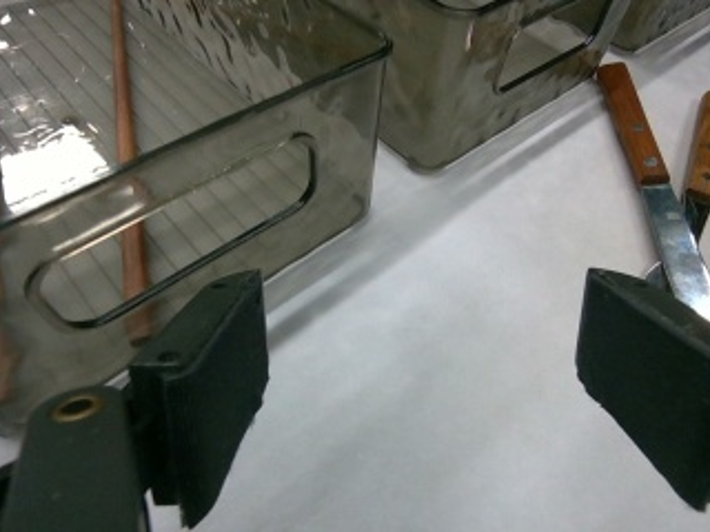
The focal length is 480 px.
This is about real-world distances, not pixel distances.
Straight-line distance, the point at (431, 34) to the point at (174, 171): 0.11m.
The camera depth at the point at (289, 224) is 0.17m.
The point at (435, 198) lies at a distance from the point at (191, 180) of about 0.12m.
The point at (191, 180) has a depth from the camera of 0.13m.
The camera is separated from the point at (174, 171) by 0.12m.
